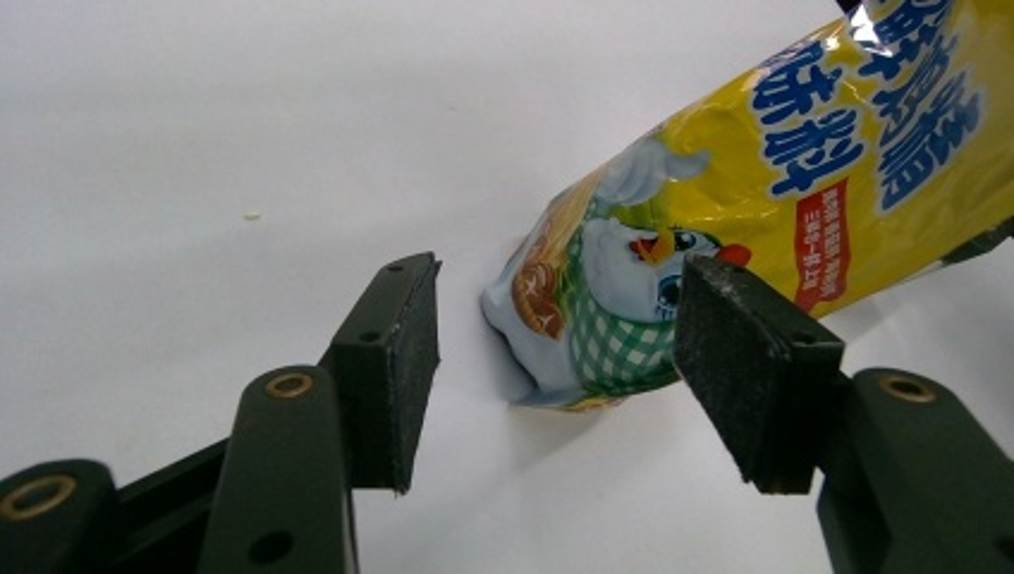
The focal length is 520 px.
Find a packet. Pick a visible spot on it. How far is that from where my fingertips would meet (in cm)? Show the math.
Where the fingertips would meet: pixel (553, 296), depth ≈ 11.2 cm
Packet: pixel (826, 175), depth ≈ 12.6 cm
Forward = object depth - fingertip depth = 12.6 - 11.2 = 1.4 cm
Right of the fingertips ≈ 6.8 cm
Down from the fingertips ≈ -2.9 cm
Straight-line distance = √(forward² + right² + down²) = √(1.4² + 6.8² + (-2.9)²) = 7.5 cm
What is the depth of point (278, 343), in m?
0.170
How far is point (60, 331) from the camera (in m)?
0.146
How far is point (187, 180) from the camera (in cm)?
17.7
